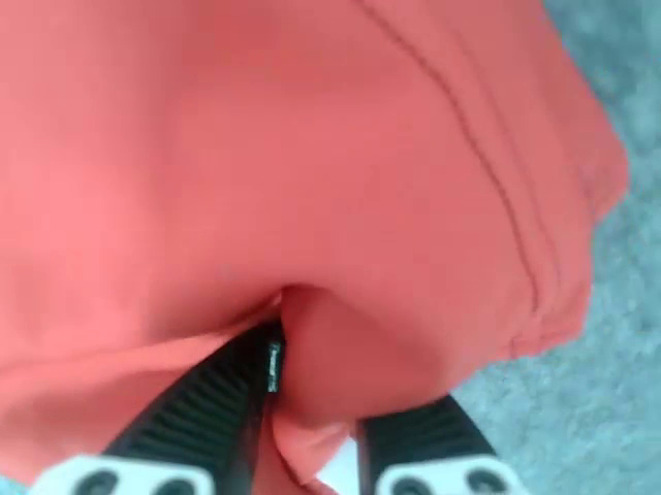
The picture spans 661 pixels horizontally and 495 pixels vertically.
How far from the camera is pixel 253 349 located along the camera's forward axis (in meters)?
0.111

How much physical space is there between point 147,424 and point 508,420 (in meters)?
0.097

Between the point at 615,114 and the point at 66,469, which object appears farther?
the point at 615,114

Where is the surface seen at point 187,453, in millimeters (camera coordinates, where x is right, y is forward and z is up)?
(-27, 81, -36)

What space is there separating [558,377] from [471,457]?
5.8 cm

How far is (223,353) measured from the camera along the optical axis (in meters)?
0.108

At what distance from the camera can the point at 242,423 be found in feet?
0.295

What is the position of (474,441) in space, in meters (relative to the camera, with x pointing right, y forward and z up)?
(0.024, 0.084, -0.035)

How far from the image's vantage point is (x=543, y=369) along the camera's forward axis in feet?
0.403

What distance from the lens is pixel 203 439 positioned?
8.4 cm

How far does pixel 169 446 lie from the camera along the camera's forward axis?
82mm

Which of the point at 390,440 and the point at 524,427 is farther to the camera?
the point at 524,427

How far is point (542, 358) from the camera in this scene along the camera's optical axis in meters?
0.120

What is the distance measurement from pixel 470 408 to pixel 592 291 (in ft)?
0.153

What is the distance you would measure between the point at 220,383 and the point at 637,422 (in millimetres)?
116

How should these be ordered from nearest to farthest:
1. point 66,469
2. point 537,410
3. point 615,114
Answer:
point 66,469 → point 615,114 → point 537,410

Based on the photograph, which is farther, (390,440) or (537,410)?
(537,410)

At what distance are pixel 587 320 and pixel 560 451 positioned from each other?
4.8 cm

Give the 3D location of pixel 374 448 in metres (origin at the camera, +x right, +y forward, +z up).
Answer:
(0.006, 0.083, -0.036)

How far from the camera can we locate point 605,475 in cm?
14.2

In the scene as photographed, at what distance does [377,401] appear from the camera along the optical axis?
0.099m

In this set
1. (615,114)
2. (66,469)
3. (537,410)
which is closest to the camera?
(66,469)
